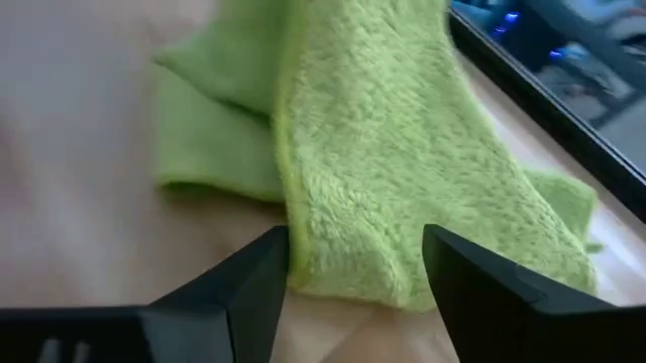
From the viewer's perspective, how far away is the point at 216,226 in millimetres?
122

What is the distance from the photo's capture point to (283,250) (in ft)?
0.300

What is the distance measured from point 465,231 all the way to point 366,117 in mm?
66

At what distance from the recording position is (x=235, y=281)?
66 millimetres

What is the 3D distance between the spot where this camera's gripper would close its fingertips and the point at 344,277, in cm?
1.6

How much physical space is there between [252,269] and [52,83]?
125mm

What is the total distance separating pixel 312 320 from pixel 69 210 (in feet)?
0.292

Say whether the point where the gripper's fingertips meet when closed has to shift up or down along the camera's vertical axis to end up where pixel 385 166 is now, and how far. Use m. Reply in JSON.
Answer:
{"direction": "up", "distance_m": 0.025}

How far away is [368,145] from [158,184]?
0.085 metres

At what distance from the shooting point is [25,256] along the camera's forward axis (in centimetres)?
9.5

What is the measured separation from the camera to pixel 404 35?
0.533 feet

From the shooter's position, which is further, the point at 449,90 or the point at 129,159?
the point at 449,90

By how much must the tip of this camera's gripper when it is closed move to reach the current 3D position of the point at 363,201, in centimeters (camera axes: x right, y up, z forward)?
(0.4, 1.1, 2.0)

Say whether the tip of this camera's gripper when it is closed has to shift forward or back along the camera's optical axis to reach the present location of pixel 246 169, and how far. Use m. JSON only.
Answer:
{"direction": "forward", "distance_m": 0.025}

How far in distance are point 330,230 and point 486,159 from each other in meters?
0.092

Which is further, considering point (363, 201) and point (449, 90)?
point (449, 90)

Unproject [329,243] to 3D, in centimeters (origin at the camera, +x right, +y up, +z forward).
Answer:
(0.1, -2.1, 11.1)

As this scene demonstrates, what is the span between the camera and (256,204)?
13.4cm

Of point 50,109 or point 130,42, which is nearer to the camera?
point 50,109

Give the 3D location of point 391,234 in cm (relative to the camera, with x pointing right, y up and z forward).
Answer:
(2.5, -2.0, 12.9)

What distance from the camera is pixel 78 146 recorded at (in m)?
0.119

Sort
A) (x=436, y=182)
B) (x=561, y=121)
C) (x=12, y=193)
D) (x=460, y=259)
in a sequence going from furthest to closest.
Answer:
(x=561, y=121)
(x=436, y=182)
(x=12, y=193)
(x=460, y=259)

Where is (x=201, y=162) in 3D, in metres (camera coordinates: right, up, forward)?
(-0.049, 0.008, 0.127)

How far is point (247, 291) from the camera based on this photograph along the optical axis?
66 millimetres

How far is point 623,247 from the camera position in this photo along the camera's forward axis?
219 mm

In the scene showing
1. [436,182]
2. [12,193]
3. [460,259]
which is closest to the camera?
[460,259]

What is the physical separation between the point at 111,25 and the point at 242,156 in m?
0.100
